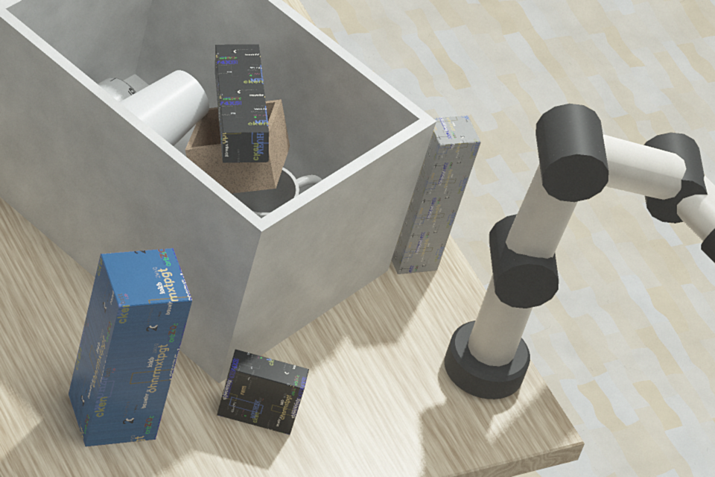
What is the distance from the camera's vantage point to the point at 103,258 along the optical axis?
113.54 inches

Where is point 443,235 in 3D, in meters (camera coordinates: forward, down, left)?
(3.219, -0.003, -0.090)

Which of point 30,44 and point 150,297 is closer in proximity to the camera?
point 150,297

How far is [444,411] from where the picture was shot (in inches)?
122.90

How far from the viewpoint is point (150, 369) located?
2927 millimetres

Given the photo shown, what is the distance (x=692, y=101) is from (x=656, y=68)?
83mm

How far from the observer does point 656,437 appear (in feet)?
14.11

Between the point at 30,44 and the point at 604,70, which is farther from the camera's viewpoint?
the point at 604,70

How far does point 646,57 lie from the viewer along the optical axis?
4871 millimetres

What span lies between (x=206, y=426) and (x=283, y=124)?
0.33 meters

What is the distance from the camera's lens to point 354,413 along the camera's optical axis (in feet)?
10.15

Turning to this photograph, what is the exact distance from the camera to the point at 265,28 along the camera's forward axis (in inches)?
125.46

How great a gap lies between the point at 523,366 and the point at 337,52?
1.217ft

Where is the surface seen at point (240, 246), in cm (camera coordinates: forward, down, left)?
(296.1, 0.7, 11.2)

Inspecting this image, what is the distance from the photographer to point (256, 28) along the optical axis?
3196 mm

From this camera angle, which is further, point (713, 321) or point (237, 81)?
point (713, 321)

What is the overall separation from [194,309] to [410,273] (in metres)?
0.29

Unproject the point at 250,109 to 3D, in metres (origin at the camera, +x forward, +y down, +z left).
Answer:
(3.032, -0.127, 0.105)

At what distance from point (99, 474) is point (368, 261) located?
1.297 ft

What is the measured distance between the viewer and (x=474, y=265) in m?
4.46

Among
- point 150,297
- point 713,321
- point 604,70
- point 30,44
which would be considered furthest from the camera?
point 604,70

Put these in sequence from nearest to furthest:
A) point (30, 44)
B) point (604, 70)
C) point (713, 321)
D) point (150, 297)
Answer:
point (150, 297)
point (30, 44)
point (713, 321)
point (604, 70)

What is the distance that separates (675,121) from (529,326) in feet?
1.80
